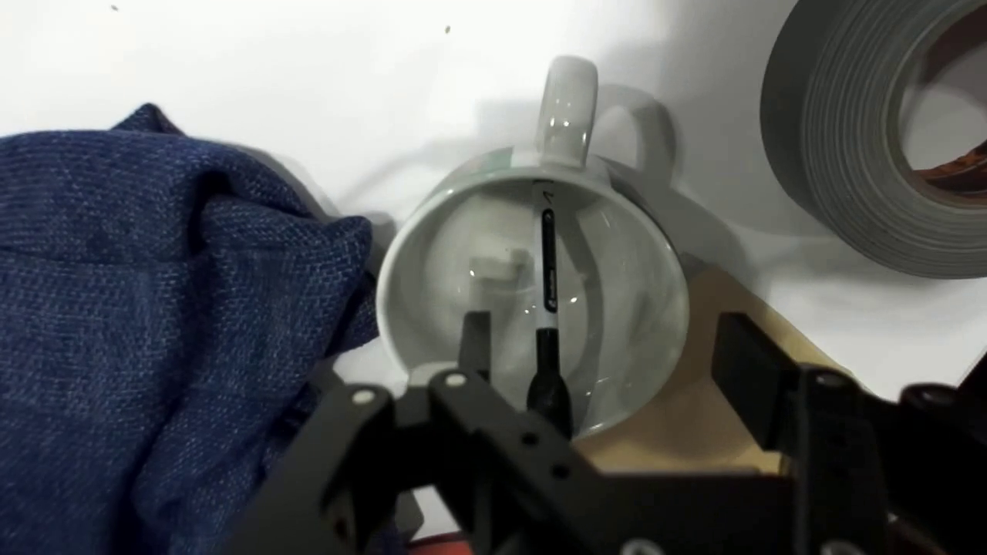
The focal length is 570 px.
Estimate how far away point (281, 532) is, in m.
0.081
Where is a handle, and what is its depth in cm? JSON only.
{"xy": [568, 109], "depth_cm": 20.4}
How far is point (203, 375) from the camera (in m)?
0.279
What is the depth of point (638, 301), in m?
0.264
